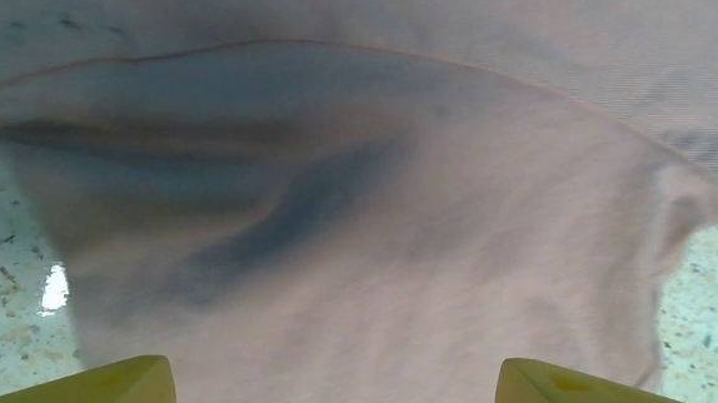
<question>Move the end effector until it points at the cloth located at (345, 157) — how far in each direction, sideways and vertical? A rough figure will do. Don't use digits.</question>
<answer>right by three millimetres / up by twenty-three millimetres</answer>
<question>how far ahead along the gripper direction is the cloth
A rough figure will do. Don't use digits.</question>
<answer>sixty millimetres</answer>
